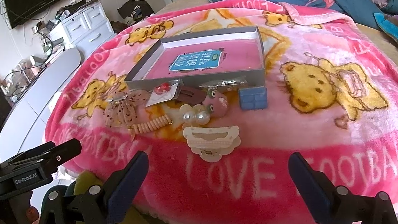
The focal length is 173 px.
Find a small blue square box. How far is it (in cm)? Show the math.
Location: (253, 97)
Edge pixels: (239, 100), (266, 97)
Apparent size = sqrt((266 - 239)**2 + (100 - 97)**2) = 27 px
Actual size ~ 4.3 cm
Depth = focal length * actual size / apparent size = 173 * 4.3 / 27 = 27.6 cm
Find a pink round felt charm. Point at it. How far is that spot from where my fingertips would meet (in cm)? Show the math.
Where the fingertips would meet: at (220, 153), depth ~ 12.9 cm
Pink round felt charm: at (218, 102), depth ~ 26.3 cm
Forward = object depth - fingertip depth = 26.3 - 12.9 = 13.4 cm
Right of the fingertips ~ -0.1 cm
Down from the fingertips ~ -4.2 cm
Total distance = sqrt(forward**2 + right**2 + down**2) = sqrt(13.4**2 + (-0.1)**2 + (-4.2)**2) = 14.0 cm
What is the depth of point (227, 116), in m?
0.27
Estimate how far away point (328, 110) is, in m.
0.23
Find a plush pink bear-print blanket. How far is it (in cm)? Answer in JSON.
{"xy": [346, 145], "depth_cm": 18.9}
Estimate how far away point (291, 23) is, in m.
0.50
